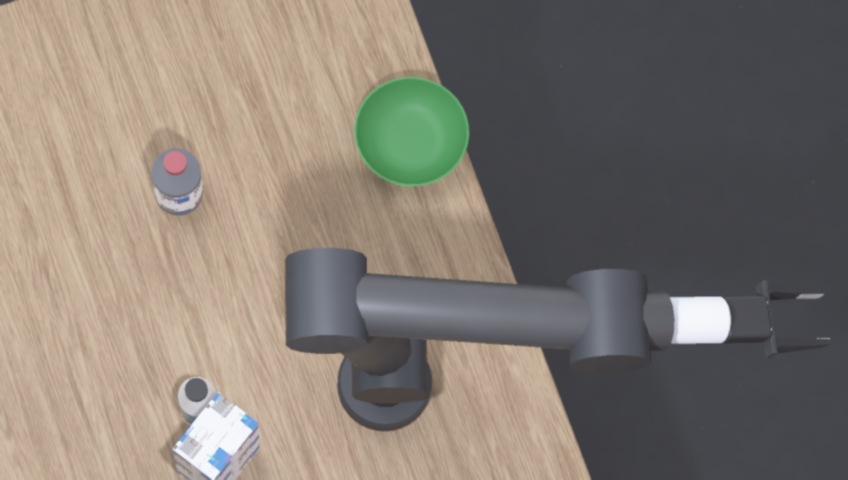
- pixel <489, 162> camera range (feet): 15.1
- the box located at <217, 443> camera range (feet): 11.0
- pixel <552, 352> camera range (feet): 14.8
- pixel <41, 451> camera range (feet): 11.5
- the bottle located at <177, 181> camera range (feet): 11.5
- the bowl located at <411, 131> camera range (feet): 12.0
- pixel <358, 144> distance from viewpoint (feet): 11.8
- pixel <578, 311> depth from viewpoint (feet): 10.2
